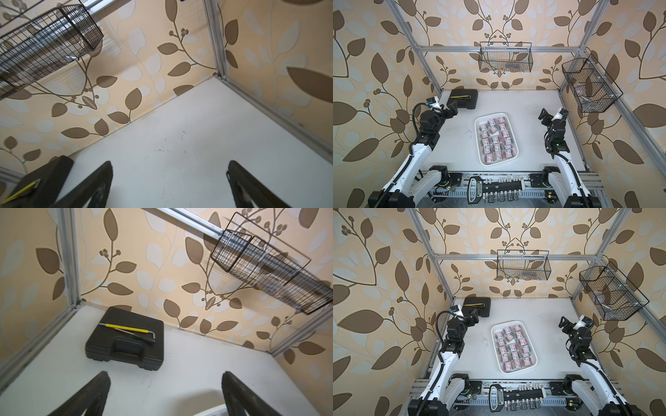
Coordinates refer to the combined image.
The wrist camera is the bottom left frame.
For this image, determine the depth of the black hard case at (126,341). Answer in cm. Round it. Don't use digits.

Thirty-seven centimetres.

Measured side to side, is the black hard case at (126,341) larger than 30 centimetres? Yes or no?

No.

